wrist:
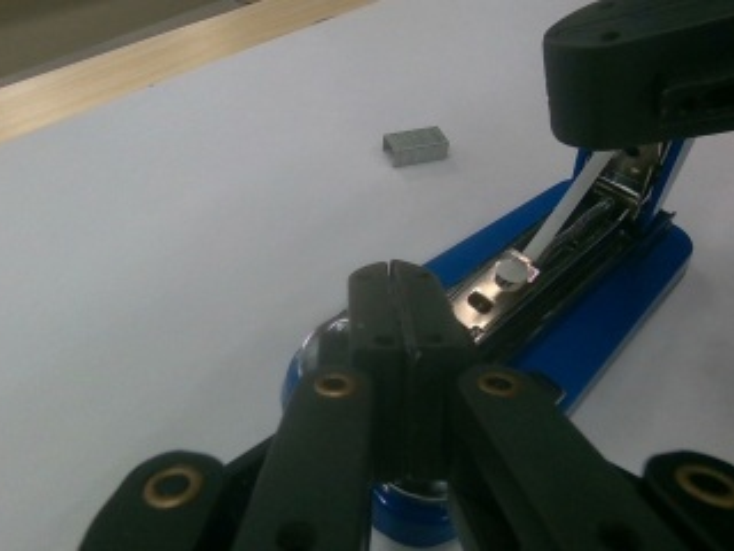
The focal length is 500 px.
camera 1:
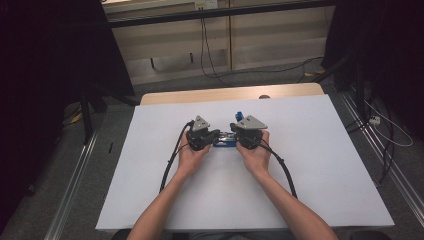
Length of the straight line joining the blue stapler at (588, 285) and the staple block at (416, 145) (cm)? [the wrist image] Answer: Straight line: 9.2 cm.
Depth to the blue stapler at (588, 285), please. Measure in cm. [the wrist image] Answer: Depth: 13.7 cm.
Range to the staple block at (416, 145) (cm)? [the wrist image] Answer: Close to 20.0 cm.
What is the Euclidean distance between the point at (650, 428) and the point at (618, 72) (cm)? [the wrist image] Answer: About 9.1 cm, straight-line.
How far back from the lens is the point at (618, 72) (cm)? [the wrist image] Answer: Depth: 8.9 cm.
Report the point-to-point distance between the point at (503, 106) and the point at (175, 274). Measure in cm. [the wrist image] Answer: ~16.7 cm
